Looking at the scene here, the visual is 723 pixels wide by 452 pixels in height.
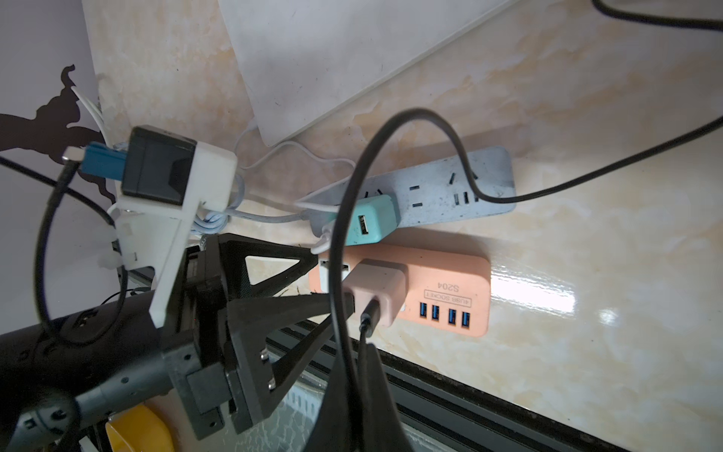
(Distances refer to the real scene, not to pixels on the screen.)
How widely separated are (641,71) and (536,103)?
0.172 feet

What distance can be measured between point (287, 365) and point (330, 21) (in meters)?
0.257

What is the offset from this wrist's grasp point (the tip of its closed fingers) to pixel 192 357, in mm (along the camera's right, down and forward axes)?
(-80, 12, 28)

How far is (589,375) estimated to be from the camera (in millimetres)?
193

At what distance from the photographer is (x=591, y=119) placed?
0.546 ft

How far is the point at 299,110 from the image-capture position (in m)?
0.252

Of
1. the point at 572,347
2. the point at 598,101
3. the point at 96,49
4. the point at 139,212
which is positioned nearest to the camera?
the point at 139,212

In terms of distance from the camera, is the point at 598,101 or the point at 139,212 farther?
the point at 598,101

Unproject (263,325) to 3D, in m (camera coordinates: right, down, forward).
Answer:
(-0.048, 0.051, 0.134)

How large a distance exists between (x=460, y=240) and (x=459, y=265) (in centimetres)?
2.7

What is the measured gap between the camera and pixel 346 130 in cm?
24.8

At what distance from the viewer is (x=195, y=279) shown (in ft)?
0.535

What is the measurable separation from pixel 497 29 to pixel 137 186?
242 millimetres

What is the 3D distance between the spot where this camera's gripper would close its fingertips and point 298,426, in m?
0.361

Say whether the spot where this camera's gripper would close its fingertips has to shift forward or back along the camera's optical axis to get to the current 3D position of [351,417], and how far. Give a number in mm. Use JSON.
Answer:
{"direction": "back", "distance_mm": 29}

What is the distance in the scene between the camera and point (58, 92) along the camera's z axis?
0.448 metres

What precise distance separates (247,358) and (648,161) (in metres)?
0.260

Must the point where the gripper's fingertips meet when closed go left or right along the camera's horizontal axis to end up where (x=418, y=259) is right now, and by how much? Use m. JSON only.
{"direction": "right", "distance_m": 0.053}

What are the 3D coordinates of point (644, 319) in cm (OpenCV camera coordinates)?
(19.8, 6.3, 17.3)

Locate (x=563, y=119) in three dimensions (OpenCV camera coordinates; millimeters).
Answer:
(143, -65, 173)

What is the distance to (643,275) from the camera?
0.169 m

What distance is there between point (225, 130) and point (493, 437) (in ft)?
1.402

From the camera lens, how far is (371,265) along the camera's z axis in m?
0.210

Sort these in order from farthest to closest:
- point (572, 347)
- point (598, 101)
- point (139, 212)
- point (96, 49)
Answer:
1. point (96, 49)
2. point (572, 347)
3. point (598, 101)
4. point (139, 212)

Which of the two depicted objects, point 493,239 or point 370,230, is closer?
point 370,230

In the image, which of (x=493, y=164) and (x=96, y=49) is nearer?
(x=493, y=164)

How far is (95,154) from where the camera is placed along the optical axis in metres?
0.121
